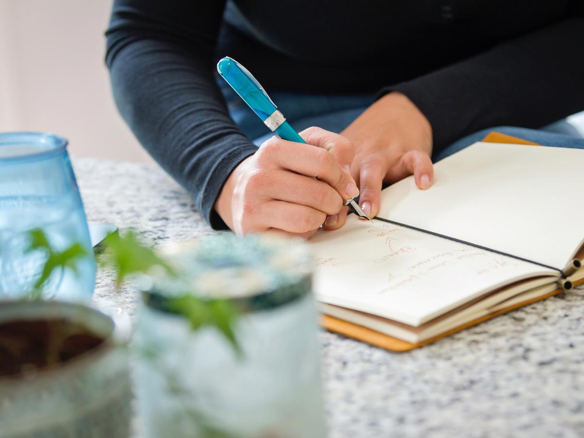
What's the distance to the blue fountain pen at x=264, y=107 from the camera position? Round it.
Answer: Maybe 61 cm.
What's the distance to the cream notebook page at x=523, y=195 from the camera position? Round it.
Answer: Maybe 60 cm.
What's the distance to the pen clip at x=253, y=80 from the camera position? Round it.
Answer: Maybe 61 cm.
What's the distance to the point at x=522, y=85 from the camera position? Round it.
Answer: Maybe 83 cm.
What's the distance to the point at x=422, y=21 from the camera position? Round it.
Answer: Maybe 86 cm.
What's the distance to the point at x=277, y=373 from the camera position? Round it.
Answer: Maybe 39 cm.
